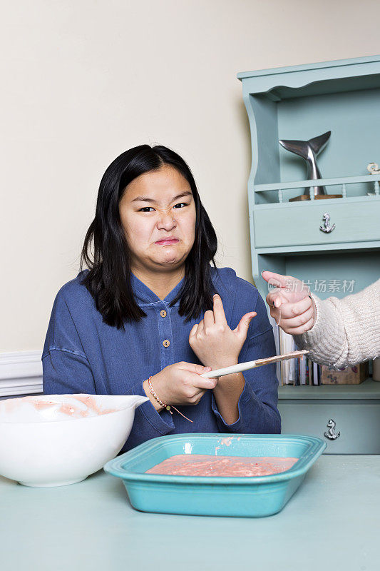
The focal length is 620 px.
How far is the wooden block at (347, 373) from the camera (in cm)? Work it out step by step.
Edges: (320, 376), (368, 373)
Real size ≈ 18.2 cm
Apparent size = √((368 − 320)² + (376 − 373)²) = 48 px
Distance = focal length × real size ÷ apparent size = 620 × 18.2 ÷ 48 = 235.1 cm
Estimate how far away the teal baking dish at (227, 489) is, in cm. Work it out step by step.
Edges: (103, 467), (308, 471)
Real size ≈ 26.2 cm
Apparent size = √((308 − 103)² + (471 − 467)²) = 205 px
Distance = focal length × real size ÷ apparent size = 620 × 26.2 ÷ 205 = 79.2 cm
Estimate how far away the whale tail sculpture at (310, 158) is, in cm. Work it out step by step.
Edges: (319, 135), (319, 196)
Real size ≈ 23.4 cm
Apparent size = 196 − 135 = 61 px
Distance = focal length × real size ÷ apparent size = 620 × 23.4 ÷ 61 = 237.8 cm
